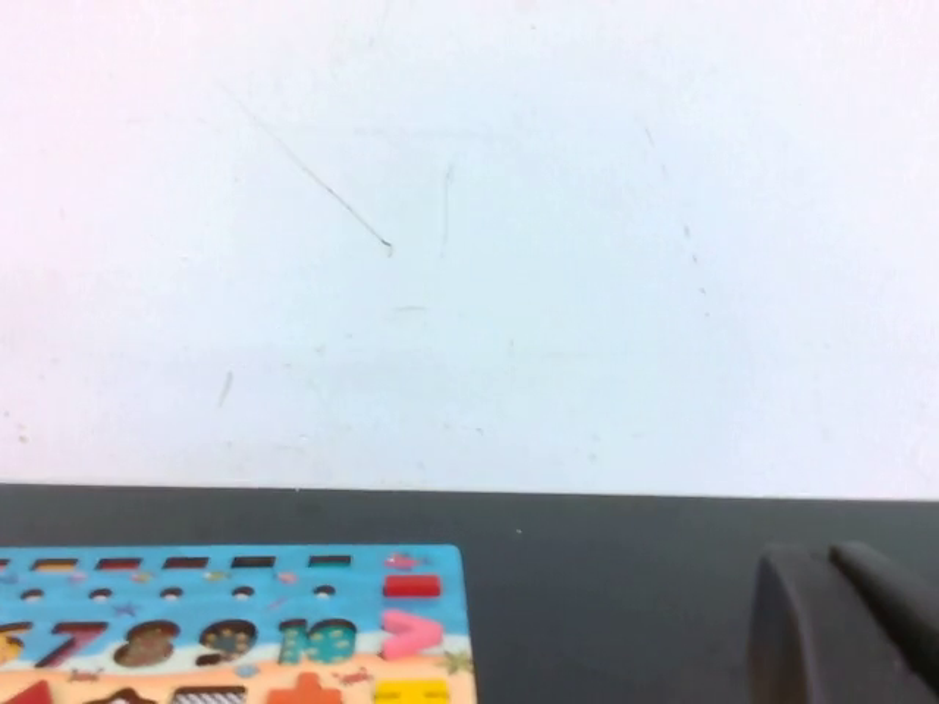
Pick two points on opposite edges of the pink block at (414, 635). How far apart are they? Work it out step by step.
True size ≈ 2.4 cm
Edge pixels: (393, 635), (442, 635)
Apparent size = 442 - 393 = 49 px
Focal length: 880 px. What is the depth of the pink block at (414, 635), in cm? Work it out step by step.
Distance from the camera = focal length * true size / apparent size = 880 * 2.4 / 49 = 43.1 cm
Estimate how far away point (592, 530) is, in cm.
55.2
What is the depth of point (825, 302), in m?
0.570
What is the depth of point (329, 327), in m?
0.576
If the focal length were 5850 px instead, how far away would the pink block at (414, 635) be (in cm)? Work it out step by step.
Distance from the camera = focal length * true size / apparent size = 5850 * 2.4 / 49 = 286.5 cm
